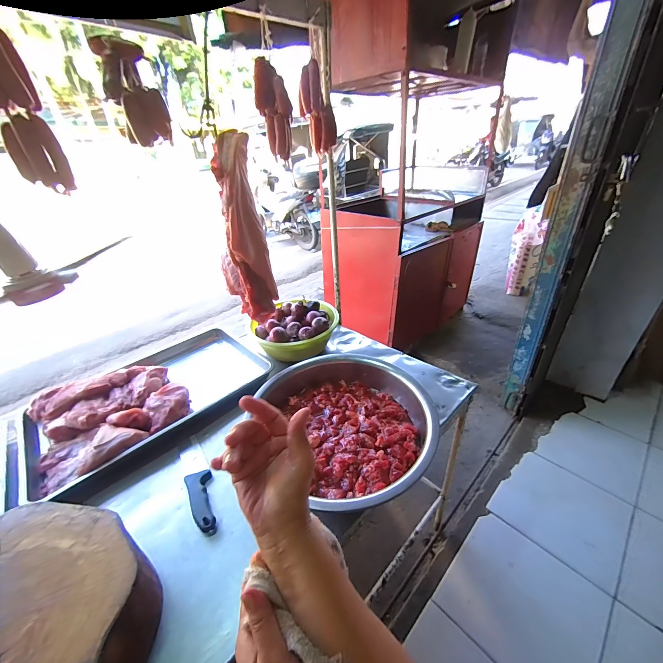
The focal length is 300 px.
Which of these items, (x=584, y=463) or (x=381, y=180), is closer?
(x=584, y=463)

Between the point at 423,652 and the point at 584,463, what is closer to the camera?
the point at 423,652

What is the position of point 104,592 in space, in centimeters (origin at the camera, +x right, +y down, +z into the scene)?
(-30.7, 35.2, 40.8)

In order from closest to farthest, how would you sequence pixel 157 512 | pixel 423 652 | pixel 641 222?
pixel 157 512
pixel 423 652
pixel 641 222

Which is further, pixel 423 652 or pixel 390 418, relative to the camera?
pixel 423 652

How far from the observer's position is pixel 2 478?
2.082ft

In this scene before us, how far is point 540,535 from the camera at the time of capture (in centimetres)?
109.6

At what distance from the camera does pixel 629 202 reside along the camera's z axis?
1.24 meters

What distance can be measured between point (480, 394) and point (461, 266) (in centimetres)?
89.6

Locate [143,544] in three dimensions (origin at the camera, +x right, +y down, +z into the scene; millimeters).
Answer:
(-325, 368, 522)

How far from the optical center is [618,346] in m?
1.50

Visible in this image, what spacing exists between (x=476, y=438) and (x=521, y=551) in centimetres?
61.4

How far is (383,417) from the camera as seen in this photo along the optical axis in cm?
66.4

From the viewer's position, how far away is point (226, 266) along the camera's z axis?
0.84 metres

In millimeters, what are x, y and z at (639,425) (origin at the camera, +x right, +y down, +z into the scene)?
(1459, 445, 1430)

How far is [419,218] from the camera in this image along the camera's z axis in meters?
2.10

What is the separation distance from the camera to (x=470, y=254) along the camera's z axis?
2085 mm

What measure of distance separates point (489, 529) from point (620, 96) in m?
1.43

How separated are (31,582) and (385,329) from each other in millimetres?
1648

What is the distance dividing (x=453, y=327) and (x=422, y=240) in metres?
0.86

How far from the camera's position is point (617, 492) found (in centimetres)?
119.1

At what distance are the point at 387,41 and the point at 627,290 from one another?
1523 mm

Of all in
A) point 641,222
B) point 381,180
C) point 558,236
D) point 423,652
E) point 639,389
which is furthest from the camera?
point 381,180
